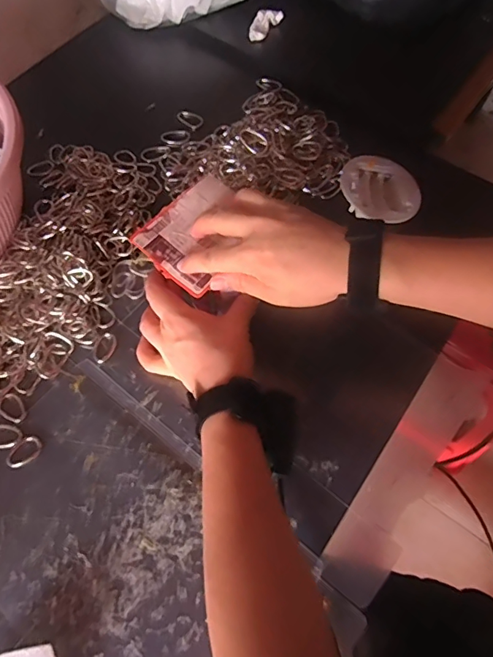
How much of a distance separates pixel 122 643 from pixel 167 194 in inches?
16.33

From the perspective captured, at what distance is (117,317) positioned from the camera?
453 millimetres

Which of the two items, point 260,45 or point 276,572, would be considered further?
point 260,45

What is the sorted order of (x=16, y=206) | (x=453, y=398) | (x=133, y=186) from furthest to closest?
(x=453, y=398) → (x=133, y=186) → (x=16, y=206)

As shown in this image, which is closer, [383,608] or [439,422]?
[383,608]

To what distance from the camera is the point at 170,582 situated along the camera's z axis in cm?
35.9

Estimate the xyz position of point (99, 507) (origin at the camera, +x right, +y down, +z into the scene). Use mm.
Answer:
(-119, 144, 382)

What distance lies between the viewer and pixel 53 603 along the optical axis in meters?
0.351

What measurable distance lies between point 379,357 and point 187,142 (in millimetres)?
327

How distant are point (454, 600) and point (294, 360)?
30.8cm

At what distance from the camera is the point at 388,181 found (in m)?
0.523

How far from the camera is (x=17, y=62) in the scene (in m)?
0.742

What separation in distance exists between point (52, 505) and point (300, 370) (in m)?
0.268

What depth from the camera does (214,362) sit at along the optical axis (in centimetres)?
35.7

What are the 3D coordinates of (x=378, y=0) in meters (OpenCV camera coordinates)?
(0.172, -0.429, 0.622)

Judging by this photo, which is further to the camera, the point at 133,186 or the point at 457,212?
the point at 457,212

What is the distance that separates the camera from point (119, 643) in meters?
0.342

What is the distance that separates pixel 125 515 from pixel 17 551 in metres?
0.085

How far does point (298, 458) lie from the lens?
40.1 cm

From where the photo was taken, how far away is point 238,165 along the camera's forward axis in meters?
0.520

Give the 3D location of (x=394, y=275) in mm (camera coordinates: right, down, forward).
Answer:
(98, -35, 314)

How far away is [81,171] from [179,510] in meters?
0.361

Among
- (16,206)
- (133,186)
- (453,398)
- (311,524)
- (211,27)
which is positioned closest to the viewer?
(311,524)
